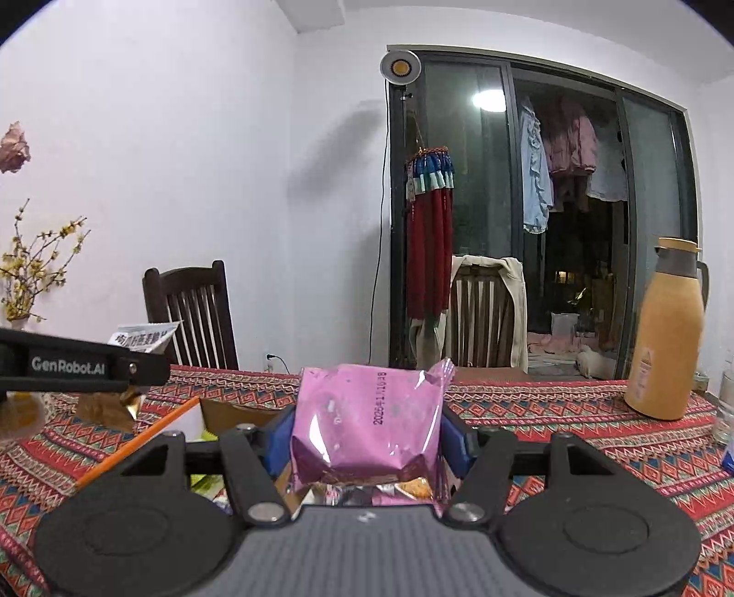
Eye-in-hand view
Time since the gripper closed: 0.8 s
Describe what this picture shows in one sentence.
A black gripper holds up a pink packet above a table with a red patterned cloth, in a white-walled room with wooden chairs and a sliding glass door.
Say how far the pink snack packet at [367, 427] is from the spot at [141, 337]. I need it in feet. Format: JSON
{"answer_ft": 0.5}
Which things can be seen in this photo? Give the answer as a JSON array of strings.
["gripper", "pink packet", "open box", "patterned tablecloth", "wooden chairs", "orange jug", "yellow flowers", "sliding glass door", "hanging clothes"]
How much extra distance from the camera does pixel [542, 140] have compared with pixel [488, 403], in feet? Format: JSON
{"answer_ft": 5.6}
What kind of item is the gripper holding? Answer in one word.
Packet
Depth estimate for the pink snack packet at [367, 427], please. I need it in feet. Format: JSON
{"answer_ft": 0.4}
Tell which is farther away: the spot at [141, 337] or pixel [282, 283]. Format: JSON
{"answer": "pixel [282, 283]"}
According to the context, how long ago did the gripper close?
The gripper closed 0.8 s ago.
